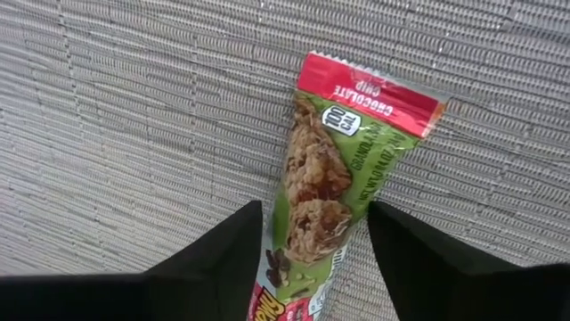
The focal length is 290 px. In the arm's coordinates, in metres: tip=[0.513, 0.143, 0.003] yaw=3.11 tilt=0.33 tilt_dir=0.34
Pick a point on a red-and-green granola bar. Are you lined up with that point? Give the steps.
Red-and-green granola bar: pixel (343, 169)
Spot straight below the gripper: (317, 210)
Gap right in the image ≈ 0.009 m
Gap up in the image ≈ 0.025 m
Image right, in the arm's axes = (cos(yaw), sin(yaw)) = (cos(3.11), sin(3.11)) = (-1.000, 0.032)
Image up, in the arm's axes = (-sin(yaw), cos(yaw)) = (-0.032, -1.000)
Move = gap right × image right + gap up × image up = 0.009 × (-1.000, 0.032) + 0.025 × (-0.032, -1.000) = (-0.010, -0.025) m
Target = tip + move = (0.513, 0.143) + (-0.010, -0.025) = (0.503, 0.118) m
Length of the move = √((-0.010)² + (-0.025)²) = 0.027 m
Lined up (within 0.02 m)? 0.027 ≥ 0.02, so no
